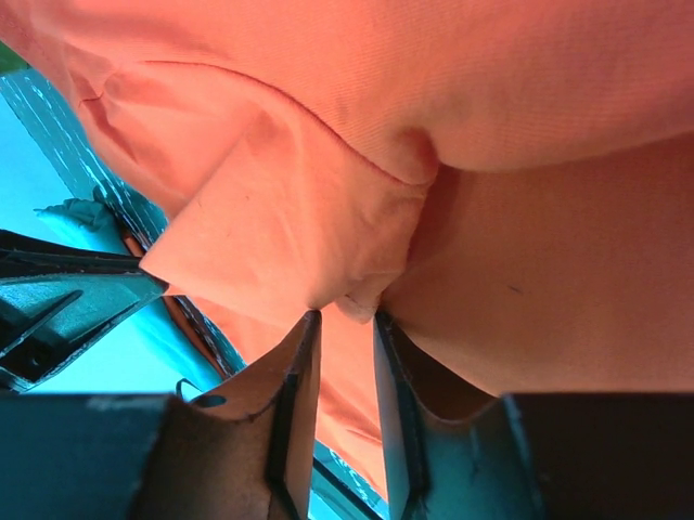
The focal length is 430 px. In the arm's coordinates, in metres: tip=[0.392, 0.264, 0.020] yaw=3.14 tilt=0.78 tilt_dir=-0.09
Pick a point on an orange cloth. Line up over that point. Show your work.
Orange cloth: pixel (471, 165)
Where the gripper would land: (349, 316)
Error right in the image ≈ 0.033 m
Error up in the image ≈ 0.077 m
Image right, in the arm's axes = (cos(yaw), sin(yaw)) = (cos(3.14), sin(3.14)) = (-1.000, 0.002)
Image up, in the arm's axes = (-sin(yaw), cos(yaw)) = (-0.002, -1.000)
Move = error right × image right + error up × image up = 0.033 × (-1.000, 0.002) + 0.077 × (-0.002, -1.000) = (-0.033, -0.077) m
Goal = tip + move = (0.392, 0.264) + (-0.033, -0.077) = (0.359, 0.187) m
Length of the move = √((-0.033)² + (-0.077)²) = 0.084 m
Lined up before the move (within 0.02 m)? 0.084 ≥ 0.02, so no
